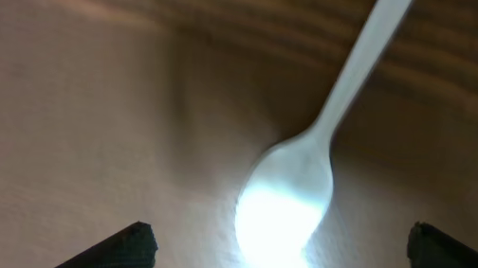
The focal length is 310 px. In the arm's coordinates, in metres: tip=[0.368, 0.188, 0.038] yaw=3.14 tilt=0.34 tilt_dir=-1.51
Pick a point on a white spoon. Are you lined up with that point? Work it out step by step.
White spoon: at (287, 192)
Going straight down, the gripper lands at: (278, 192)
Error right in the image: about 0.004 m
Error up in the image: about 0.000 m
Image right, in the arm's axes = (cos(yaw), sin(yaw)) = (cos(3.14), sin(3.14)) = (-1.000, 0.002)
Image up, in the arm's axes = (-sin(yaw), cos(yaw)) = (-0.002, -1.000)
Move = error right * image right + error up * image up = 0.004 * (-1.000, 0.002) + 0.000 * (-0.002, -1.000) = (-0.004, 0.000) m
Target = tip + move = (0.368, 0.188) + (-0.004, 0.000) = (0.364, 0.188) m
Distance to move = sqrt((-0.004)^2 + 0.000^2) = 0.004 m
Lined up (within 0.02 m)? 0.004 < 0.02, so yes
